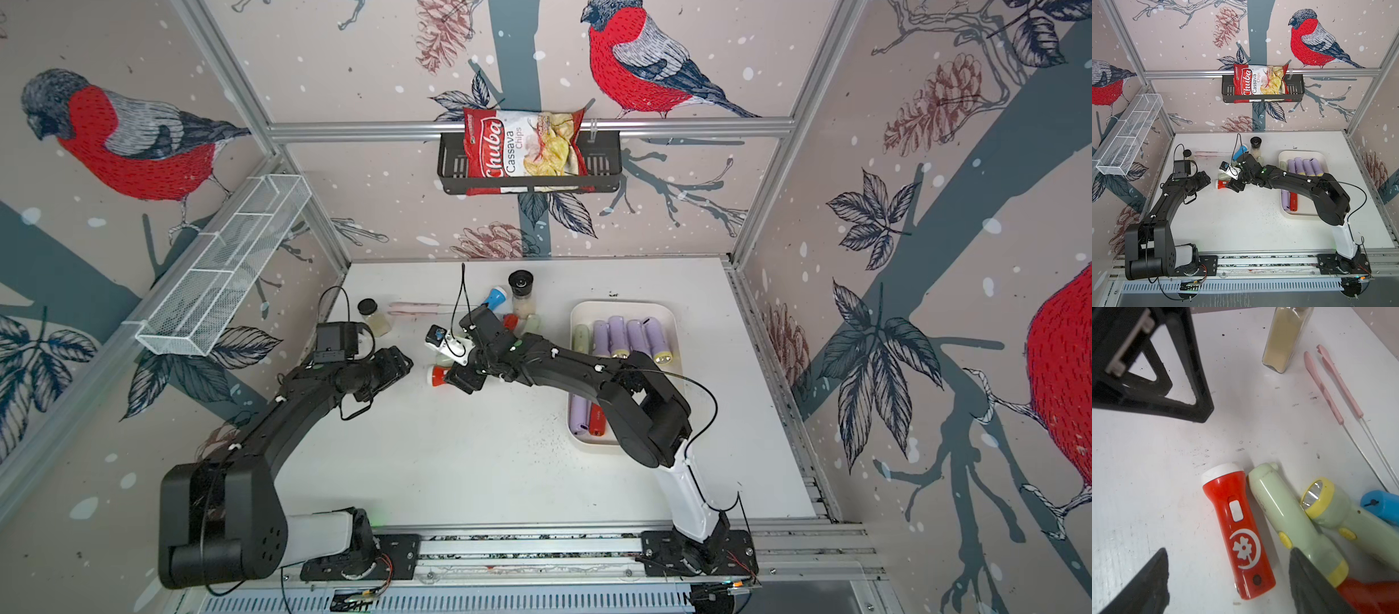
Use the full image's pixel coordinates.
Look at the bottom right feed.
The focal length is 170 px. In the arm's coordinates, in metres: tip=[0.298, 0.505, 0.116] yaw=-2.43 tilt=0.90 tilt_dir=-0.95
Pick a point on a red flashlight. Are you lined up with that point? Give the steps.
Red flashlight: at (1237, 527)
Spot straight below the gripper: (1219, 551)
Error right in the picture ≈ 0.014 m
Error up in the picture ≈ 0.019 m
Picture right, in the arm's axes = (cos(yaw), sin(yaw)) = (cos(-2.43), sin(-2.43)) = (-0.757, -0.653)
Picture up, in the arm's axes = (-sin(yaw), cos(yaw)) = (0.653, -0.757)
Move = error right × picture right + error up × picture up = 0.014 × (-0.757, -0.653) + 0.019 × (0.653, -0.757) = (0.002, -0.024) m
New position = tip + move = (0.298, 0.505) + (0.002, -0.024) = (0.300, 0.481) m
Distance to move = √(0.002² + (-0.024)²) = 0.024 m
Lined up (within 0.02 m)? 0.024 ≥ 0.02, so no
